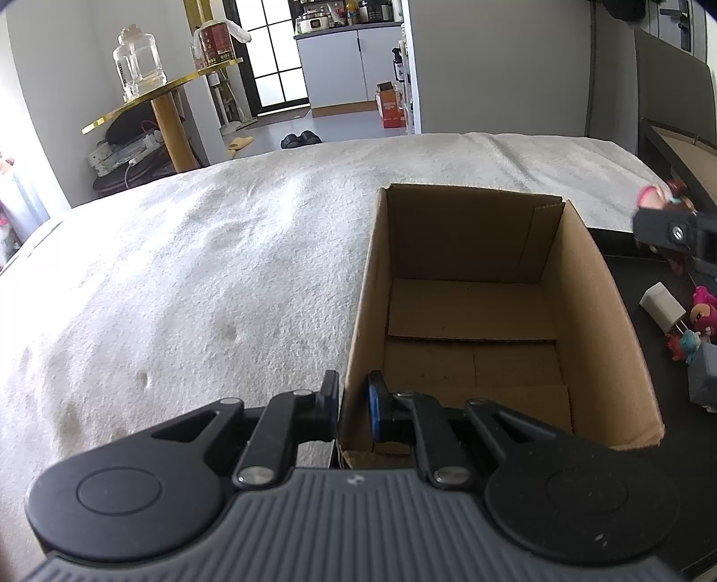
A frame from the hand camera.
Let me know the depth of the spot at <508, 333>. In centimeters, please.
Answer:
Roughly 23.1cm.
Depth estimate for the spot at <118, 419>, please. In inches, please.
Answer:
9.3in.
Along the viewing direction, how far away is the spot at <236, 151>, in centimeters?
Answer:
Close to 208.9cm.
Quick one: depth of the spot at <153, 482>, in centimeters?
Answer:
5.1cm from the camera.
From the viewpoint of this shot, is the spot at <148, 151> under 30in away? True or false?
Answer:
false
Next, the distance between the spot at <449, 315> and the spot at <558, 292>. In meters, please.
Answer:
My estimate is 0.088m.
